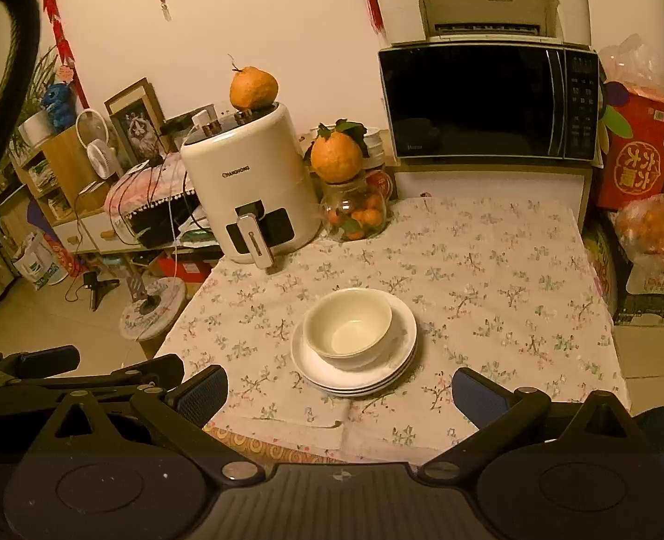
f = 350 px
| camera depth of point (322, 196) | 759 millimetres |
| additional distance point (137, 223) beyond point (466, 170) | 438 millimetres |
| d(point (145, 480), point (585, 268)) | 669 millimetres |
